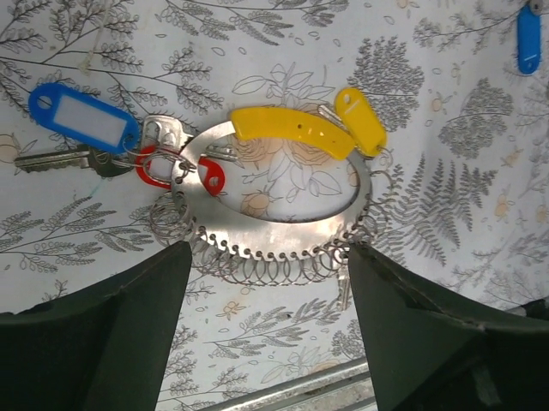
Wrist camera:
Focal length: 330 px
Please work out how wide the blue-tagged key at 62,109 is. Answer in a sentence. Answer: It's about 22mm across.
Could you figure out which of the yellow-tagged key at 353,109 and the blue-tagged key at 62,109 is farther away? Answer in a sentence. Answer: I think the yellow-tagged key.
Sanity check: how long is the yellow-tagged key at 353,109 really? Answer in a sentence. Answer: It's about 48mm long.
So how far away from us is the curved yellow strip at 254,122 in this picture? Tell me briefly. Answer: Somewhere near 186mm.
